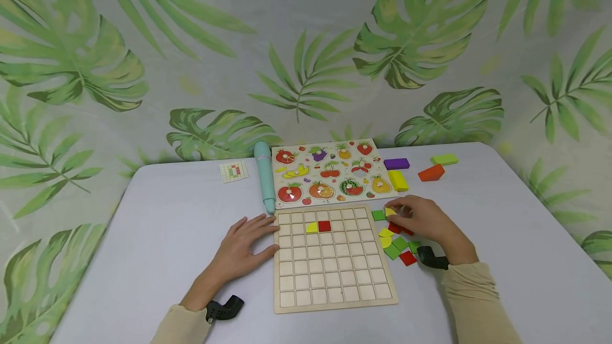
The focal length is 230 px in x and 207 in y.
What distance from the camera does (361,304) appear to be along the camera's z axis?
40.5 centimetres

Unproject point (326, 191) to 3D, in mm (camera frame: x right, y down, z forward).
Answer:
(60, 48, 566)

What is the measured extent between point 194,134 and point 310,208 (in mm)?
354

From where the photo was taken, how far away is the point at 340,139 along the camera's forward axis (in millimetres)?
675

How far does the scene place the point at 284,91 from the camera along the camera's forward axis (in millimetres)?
504

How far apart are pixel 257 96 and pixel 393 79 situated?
303 mm

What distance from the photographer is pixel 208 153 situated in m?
0.64

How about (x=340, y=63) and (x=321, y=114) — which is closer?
(x=340, y=63)

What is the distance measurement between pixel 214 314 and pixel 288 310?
0.397 feet

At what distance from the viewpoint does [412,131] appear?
0.63 meters

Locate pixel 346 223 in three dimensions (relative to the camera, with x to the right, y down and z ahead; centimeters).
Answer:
(9.8, 12.3, 51.1)

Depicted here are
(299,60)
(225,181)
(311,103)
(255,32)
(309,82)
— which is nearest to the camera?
(255,32)

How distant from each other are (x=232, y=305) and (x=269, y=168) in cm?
33.1

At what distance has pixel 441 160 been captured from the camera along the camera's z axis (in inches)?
23.98

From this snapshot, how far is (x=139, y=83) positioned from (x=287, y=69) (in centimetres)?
29.4

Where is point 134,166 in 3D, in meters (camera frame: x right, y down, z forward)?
(-0.458, -0.021, 0.632)

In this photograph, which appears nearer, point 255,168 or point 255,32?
point 255,32

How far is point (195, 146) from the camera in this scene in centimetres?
61.8

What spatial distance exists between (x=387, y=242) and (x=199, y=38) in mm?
551

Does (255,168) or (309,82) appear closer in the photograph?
(309,82)

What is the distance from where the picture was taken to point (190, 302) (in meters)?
0.37

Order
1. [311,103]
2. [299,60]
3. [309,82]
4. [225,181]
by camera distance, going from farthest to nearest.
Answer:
[225,181], [311,103], [309,82], [299,60]

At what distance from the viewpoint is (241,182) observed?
602 mm
